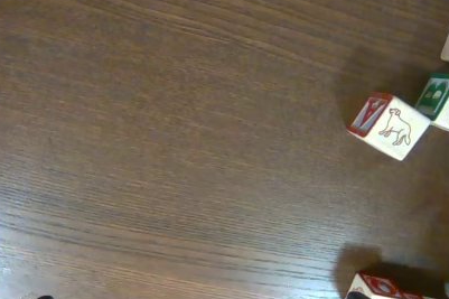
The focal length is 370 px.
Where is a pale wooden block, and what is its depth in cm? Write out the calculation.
Location: (390, 127)
Opposite edges: (363, 108), (415, 142)
Apparent span = √((415 − 363)² + (142 − 108)²) = 62 px
True span ≈ 3.8 cm
Depth = focal length × true span / apparent span = 370 × 3.8 / 62 = 22.7 cm
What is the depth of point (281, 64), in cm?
23.5
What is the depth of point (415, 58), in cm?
23.6
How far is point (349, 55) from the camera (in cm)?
23.5
